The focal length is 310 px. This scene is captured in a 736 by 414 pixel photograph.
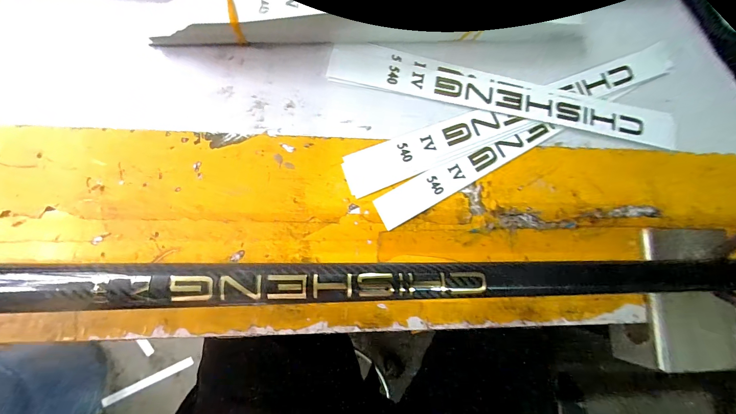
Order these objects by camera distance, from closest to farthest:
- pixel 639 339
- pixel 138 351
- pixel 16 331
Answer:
pixel 16 331, pixel 639 339, pixel 138 351

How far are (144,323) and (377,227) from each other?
5.24 inches

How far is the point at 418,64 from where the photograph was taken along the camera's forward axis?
0.20 meters

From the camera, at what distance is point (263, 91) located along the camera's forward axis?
188mm

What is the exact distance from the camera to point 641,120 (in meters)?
0.21

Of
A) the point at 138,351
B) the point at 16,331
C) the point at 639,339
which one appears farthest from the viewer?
the point at 138,351

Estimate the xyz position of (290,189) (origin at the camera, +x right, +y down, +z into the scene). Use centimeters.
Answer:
(-4.5, -1.0, 18.1)

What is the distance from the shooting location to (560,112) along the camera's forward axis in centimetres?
20.2

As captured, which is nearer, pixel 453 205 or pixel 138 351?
pixel 453 205

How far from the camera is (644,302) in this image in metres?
0.19

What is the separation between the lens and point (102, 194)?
0.560 feet

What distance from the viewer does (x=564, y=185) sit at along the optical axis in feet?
0.65

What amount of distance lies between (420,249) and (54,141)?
0.21 meters

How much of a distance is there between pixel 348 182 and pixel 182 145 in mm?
96

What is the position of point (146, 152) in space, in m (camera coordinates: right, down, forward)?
(-0.123, -0.030, 0.176)

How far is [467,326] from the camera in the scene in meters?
0.18

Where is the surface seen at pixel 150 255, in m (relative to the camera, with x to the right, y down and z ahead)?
(-0.117, 0.026, 0.169)

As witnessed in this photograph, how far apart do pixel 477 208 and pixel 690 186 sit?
14.7cm

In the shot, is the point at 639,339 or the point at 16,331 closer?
the point at 16,331

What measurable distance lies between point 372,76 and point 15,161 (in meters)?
0.20

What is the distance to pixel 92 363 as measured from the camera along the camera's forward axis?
0.77 meters

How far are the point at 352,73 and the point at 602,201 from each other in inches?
6.96

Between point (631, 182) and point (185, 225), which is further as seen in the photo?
point (631, 182)
